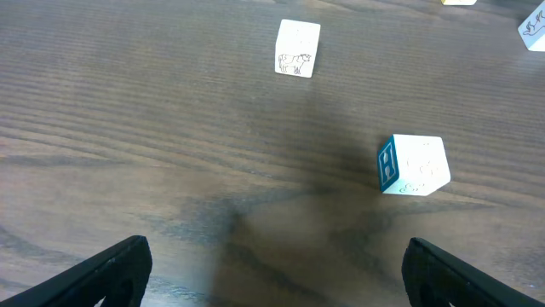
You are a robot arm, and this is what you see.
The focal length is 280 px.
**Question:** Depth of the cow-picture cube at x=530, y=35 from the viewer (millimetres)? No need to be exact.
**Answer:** Estimated at 249 millimeters.

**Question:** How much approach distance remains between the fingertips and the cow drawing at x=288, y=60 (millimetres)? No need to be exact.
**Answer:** I'd say 153 millimeters.

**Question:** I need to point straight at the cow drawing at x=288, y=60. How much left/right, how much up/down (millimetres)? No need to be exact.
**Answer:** Adjust 11 millimeters right and 43 millimeters up.

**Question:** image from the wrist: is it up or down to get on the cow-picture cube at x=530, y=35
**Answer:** Up, in the image.

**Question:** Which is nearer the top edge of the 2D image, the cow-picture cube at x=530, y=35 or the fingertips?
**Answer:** The cow-picture cube at x=530, y=35 is closer to the top edge than the fingertips.

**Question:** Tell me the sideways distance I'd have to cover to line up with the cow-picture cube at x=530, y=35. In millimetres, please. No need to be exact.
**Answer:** Looks like 233 millimeters right.

